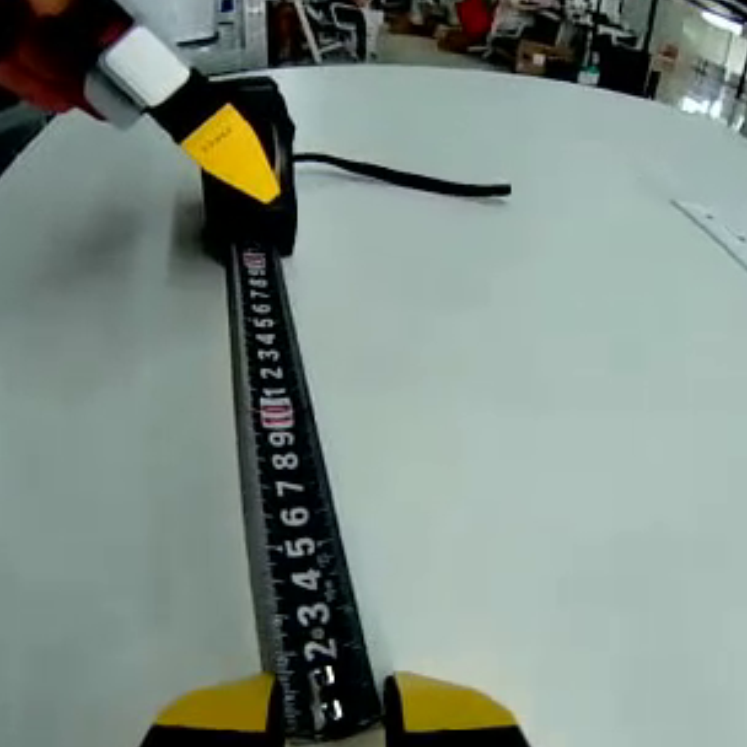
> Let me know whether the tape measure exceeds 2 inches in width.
No
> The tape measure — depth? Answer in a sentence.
From the viewpoint of this photo, the tape measure is 4.7 inches away.
